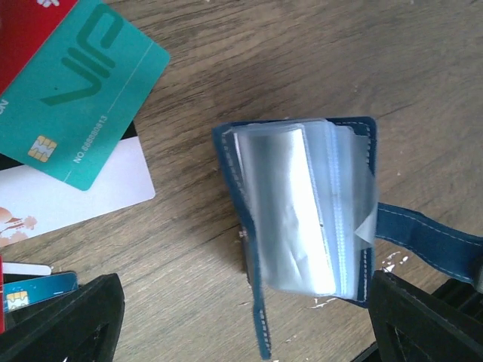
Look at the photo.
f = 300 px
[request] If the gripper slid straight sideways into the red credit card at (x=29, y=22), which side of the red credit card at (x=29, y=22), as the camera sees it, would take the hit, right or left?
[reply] Right
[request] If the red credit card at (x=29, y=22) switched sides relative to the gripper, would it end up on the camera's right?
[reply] Yes
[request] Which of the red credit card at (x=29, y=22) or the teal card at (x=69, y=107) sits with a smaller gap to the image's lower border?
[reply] The teal card
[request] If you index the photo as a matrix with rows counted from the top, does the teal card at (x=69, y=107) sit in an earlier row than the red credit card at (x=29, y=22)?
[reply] No
